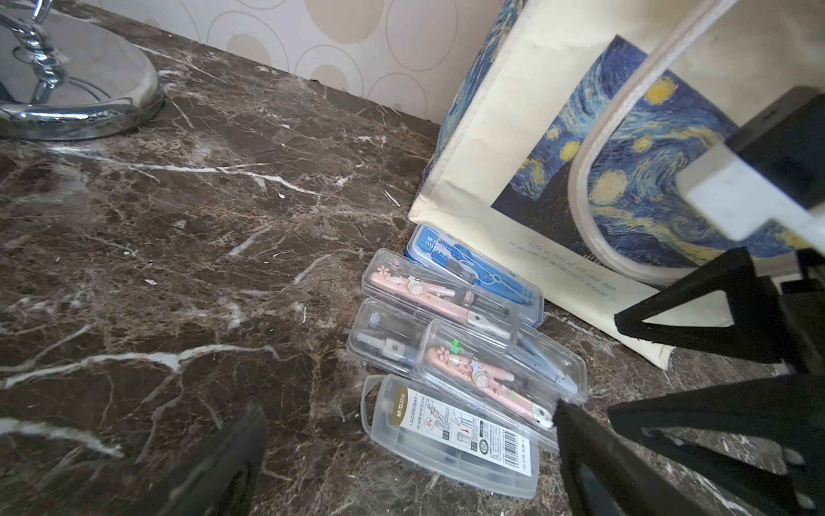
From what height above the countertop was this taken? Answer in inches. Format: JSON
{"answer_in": 8.7}
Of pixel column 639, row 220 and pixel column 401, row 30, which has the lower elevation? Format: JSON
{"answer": "pixel column 401, row 30"}
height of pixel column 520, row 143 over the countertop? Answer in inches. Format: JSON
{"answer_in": 5.0}
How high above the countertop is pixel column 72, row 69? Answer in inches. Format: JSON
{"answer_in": 0.7}
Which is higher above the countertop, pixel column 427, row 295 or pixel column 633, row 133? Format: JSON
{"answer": "pixel column 633, row 133"}
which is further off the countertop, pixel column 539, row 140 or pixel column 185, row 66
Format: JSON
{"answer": "pixel column 539, row 140"}
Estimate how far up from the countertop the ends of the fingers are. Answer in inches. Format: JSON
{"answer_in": 4.8}
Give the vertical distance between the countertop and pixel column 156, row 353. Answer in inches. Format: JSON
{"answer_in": 0.0}
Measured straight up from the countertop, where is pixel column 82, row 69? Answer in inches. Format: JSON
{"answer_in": 0.7}
